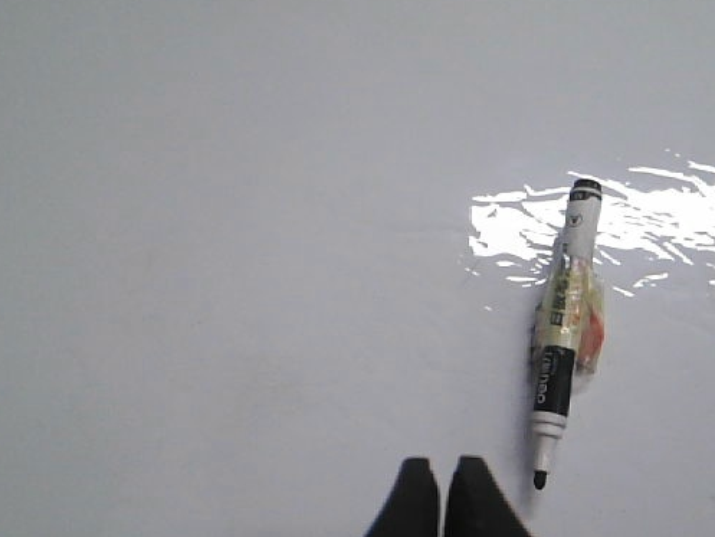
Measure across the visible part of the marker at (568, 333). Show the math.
Actual size ~ 3.1 cm
Edges: (535, 332), (603, 335)
Apparent size = sqrt((603 - 535)**2 + (335 - 332)**2) = 68 px
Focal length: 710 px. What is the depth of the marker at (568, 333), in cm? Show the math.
Depth = focal length * actual size / apparent size = 710 * 3.1 / 68 = 32.4 cm
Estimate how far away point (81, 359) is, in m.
0.313
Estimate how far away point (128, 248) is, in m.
0.333
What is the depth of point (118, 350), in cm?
31.5
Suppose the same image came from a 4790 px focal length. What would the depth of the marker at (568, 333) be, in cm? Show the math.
Depth = focal length * actual size / apparent size = 4790 * 3.1 / 68 = 218.4 cm
